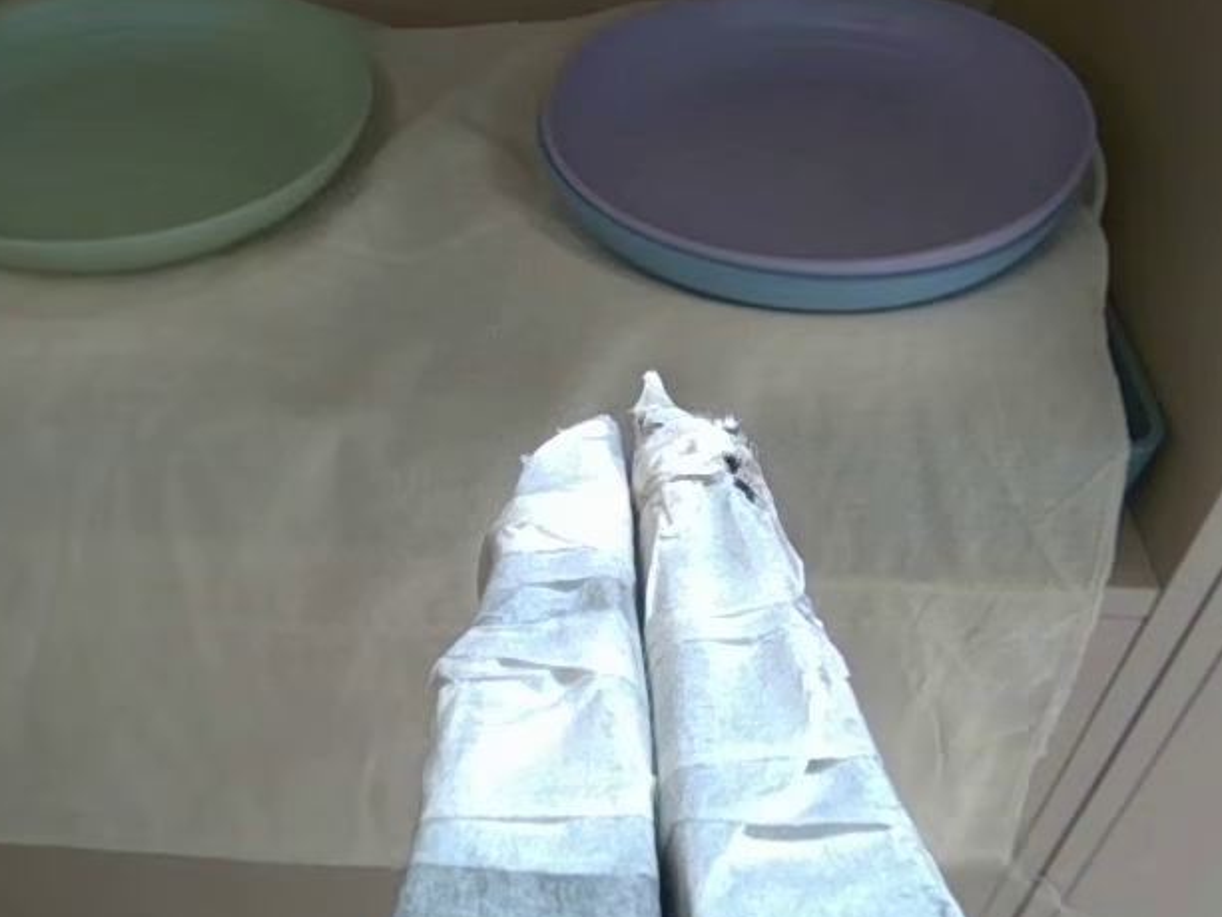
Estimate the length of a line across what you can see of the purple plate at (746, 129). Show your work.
True span ≈ 19.1 cm
Edges: (541, 129), (1093, 129)
Apparent span = 1093 - 541 = 552 px
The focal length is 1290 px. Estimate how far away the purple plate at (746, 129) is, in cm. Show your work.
Distance = focal length * true span / apparent span = 1290 * 19.1 / 552 = 44.6 cm
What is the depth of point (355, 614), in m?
0.44
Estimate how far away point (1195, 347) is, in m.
0.42
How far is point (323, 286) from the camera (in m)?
0.44
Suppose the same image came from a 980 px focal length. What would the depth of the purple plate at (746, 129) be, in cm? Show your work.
Distance = focal length * true span / apparent span = 980 * 19.1 / 552 = 33.9 cm
